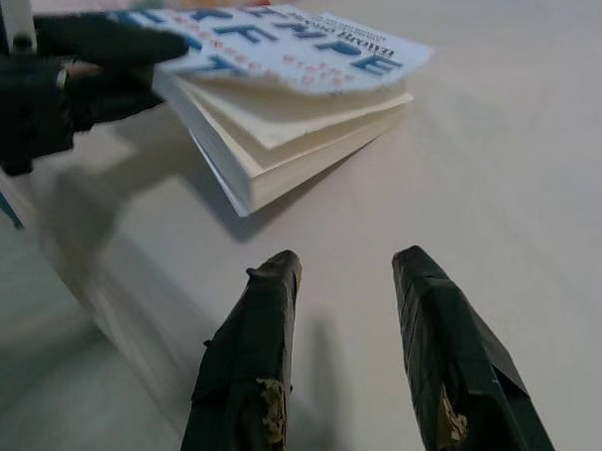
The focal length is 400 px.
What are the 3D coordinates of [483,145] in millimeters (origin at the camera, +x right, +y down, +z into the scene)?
(135, -59, 294)

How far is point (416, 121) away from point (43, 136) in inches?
9.72

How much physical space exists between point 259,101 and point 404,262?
14.3 centimetres

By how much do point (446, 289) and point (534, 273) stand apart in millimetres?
164

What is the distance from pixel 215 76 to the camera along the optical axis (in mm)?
198

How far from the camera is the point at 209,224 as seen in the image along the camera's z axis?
0.231 m

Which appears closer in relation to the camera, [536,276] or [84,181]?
[536,276]

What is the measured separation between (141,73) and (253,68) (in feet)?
0.186

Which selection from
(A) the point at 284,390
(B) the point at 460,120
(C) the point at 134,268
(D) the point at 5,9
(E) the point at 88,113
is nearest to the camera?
(A) the point at 284,390

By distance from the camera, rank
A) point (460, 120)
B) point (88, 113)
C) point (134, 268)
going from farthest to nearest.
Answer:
point (460, 120) > point (134, 268) > point (88, 113)

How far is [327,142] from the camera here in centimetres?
23.9

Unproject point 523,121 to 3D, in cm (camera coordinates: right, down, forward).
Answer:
(17.8, -8.3, 31.8)

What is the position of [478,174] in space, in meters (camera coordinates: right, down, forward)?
(0.121, -0.034, 0.271)

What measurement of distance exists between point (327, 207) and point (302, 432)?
0.408 ft

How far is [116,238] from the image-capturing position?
0.768 ft

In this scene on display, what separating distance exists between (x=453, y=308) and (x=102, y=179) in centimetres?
24.0

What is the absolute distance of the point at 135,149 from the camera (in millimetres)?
269

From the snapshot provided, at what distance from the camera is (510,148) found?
29.2 cm

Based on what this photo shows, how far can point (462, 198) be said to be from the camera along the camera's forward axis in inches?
9.99

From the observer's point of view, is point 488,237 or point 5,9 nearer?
point 5,9

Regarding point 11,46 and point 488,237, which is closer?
point 11,46

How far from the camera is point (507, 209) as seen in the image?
247mm

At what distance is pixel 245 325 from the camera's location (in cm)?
7.3
